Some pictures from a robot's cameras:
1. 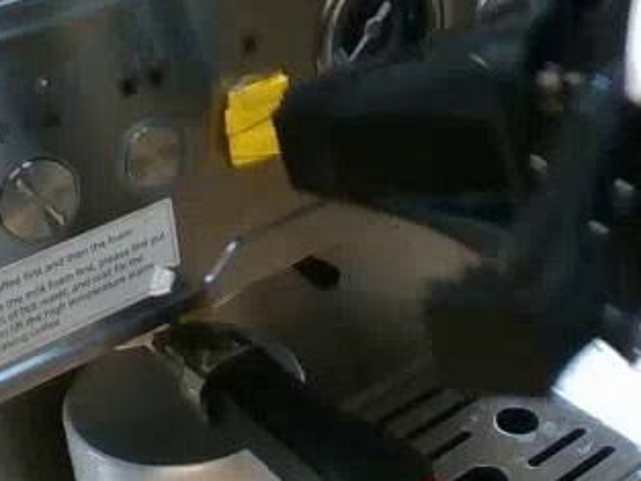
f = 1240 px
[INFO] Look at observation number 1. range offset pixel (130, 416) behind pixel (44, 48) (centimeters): 14
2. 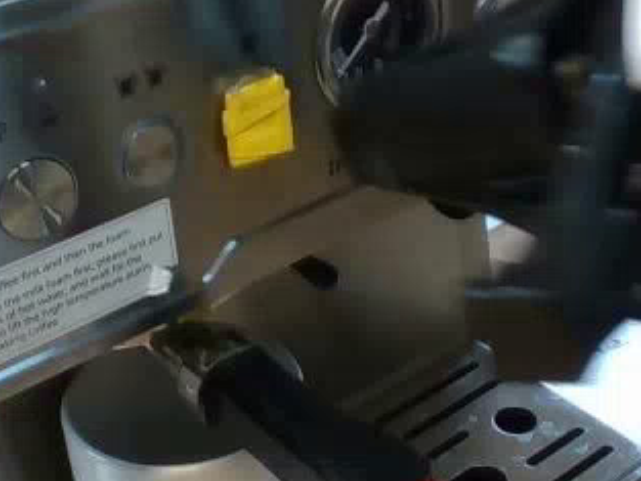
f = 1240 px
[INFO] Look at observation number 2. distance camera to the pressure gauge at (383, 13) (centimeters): 32
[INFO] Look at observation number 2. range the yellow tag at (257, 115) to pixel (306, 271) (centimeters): 12
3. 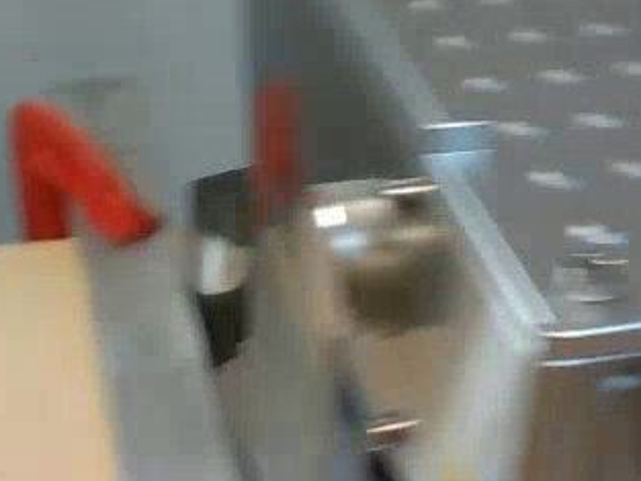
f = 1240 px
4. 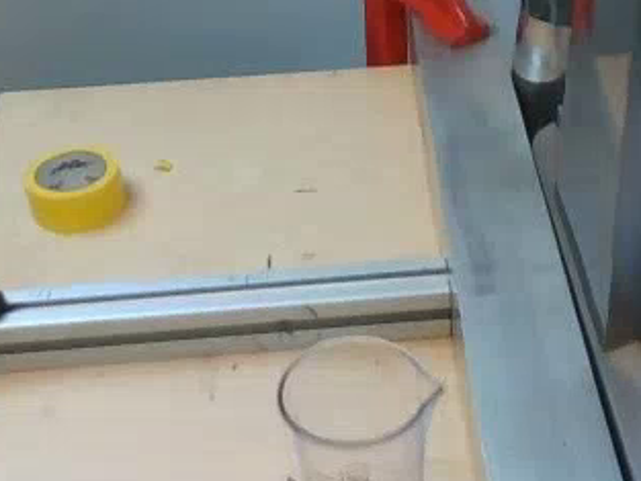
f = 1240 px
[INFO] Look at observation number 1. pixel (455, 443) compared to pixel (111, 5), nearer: pixel (111, 5)
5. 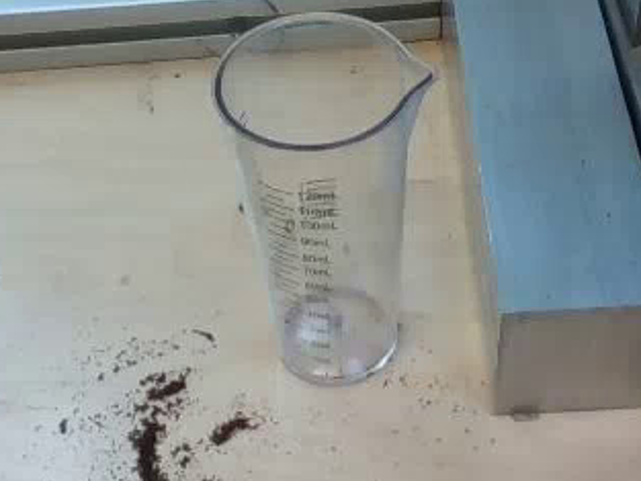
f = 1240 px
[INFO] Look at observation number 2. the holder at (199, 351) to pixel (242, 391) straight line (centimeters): 2
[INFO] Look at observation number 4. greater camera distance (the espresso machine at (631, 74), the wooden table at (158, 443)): wooden table
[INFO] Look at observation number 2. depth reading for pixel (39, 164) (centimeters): 27
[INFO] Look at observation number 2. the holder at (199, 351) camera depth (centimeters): 35
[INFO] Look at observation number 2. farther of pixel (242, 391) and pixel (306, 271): pixel (306, 271)
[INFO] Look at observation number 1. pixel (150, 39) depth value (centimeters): 28
